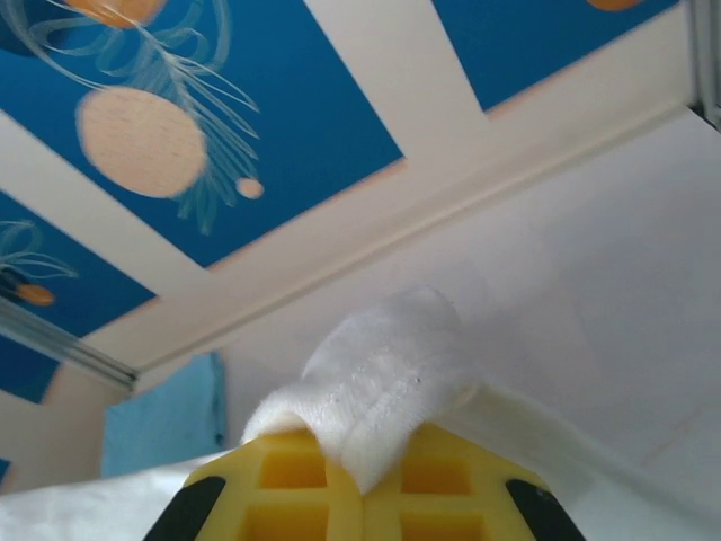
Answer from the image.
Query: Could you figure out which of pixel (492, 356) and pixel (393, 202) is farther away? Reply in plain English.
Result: Pixel (393, 202) is the more distant one.
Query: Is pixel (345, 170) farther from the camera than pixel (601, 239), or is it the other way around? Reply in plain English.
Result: Pixel (345, 170) is further.
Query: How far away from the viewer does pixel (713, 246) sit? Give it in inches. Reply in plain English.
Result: Roughly 18 inches from the viewpoint.
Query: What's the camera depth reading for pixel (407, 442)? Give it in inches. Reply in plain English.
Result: Close to 3 inches.
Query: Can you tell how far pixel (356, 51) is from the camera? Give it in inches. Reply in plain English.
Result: It's roughly 22 inches from the lens.
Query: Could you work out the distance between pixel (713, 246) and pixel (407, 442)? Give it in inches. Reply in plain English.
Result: Close to 21 inches.
